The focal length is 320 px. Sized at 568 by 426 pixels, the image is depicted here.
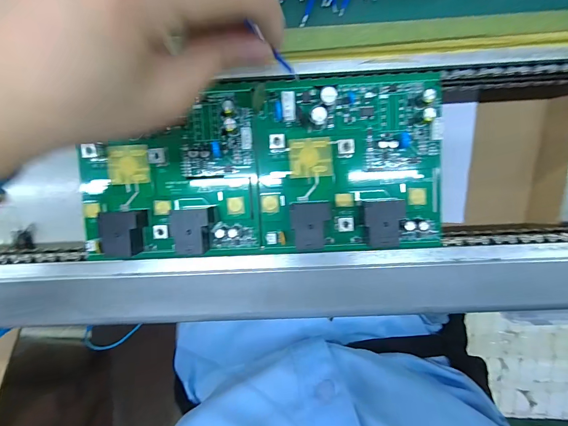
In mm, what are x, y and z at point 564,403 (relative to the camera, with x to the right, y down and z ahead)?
(651, 442, 737)

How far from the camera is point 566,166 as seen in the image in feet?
0.98

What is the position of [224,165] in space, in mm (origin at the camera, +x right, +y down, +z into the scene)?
(-44, -35, 231)

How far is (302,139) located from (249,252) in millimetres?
92

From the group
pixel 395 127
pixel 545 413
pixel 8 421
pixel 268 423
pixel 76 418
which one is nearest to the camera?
pixel 268 423

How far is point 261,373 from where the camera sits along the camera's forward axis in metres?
0.23

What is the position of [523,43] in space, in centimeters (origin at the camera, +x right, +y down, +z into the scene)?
(16.0, -11.3, 21.1)

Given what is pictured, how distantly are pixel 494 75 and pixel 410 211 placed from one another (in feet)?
0.37

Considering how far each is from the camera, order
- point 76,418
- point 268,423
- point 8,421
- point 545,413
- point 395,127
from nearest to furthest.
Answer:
point 268,423 < point 395,127 < point 8,421 < point 76,418 < point 545,413

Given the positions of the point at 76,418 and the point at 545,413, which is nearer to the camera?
the point at 76,418

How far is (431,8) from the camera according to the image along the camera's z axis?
205 millimetres

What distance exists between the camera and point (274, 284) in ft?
0.74

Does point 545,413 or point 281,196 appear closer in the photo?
point 281,196

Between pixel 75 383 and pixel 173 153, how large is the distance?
14.90 inches

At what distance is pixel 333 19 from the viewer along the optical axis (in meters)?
0.21

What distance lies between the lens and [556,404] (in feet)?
2.42

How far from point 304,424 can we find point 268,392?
0.03m

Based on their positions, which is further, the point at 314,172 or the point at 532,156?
the point at 532,156

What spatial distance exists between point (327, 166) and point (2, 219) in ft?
1.19

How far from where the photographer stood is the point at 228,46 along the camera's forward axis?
136 mm

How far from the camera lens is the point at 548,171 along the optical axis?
31.1 cm

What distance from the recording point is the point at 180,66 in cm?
12.3

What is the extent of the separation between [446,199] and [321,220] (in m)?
0.19
